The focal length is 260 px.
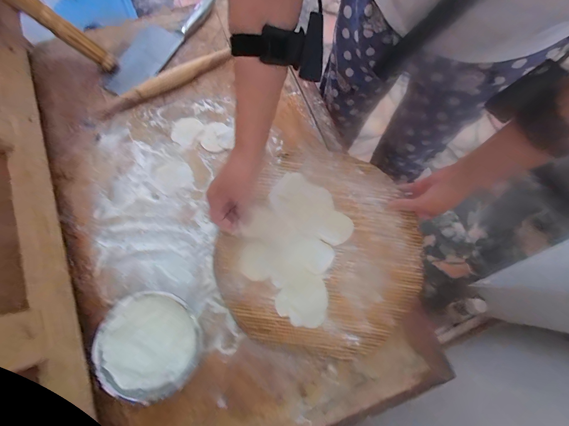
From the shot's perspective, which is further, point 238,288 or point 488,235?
point 488,235

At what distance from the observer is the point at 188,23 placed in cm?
56.2

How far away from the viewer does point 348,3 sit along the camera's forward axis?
0.481 meters

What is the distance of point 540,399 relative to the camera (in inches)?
20.45

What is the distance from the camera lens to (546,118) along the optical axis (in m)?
0.299

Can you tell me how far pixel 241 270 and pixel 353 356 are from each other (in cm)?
22.8

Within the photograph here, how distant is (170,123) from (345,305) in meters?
0.469

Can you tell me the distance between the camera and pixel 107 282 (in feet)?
1.403

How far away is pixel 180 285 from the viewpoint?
437mm

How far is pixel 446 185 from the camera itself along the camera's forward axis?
1.317 ft

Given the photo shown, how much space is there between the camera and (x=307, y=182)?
48.4 centimetres

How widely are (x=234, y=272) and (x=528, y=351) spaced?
2.474 feet

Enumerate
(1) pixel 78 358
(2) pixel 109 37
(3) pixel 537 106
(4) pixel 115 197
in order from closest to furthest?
1. (3) pixel 537 106
2. (1) pixel 78 358
3. (4) pixel 115 197
4. (2) pixel 109 37

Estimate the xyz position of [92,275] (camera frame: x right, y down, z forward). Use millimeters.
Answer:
(-318, 103, 432)

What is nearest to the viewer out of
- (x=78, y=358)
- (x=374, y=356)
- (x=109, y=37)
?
(x=78, y=358)

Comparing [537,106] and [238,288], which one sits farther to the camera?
[238,288]

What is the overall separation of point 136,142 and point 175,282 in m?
0.282

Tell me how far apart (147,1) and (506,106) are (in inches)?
69.17

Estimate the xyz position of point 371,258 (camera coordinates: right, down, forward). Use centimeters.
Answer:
(14.9, 7.9, 44.3)

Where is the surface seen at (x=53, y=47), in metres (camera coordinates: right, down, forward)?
(-0.488, -0.348, 0.547)

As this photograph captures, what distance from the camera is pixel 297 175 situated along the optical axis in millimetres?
486

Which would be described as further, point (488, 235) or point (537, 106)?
point (488, 235)

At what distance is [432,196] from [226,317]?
15.31 inches
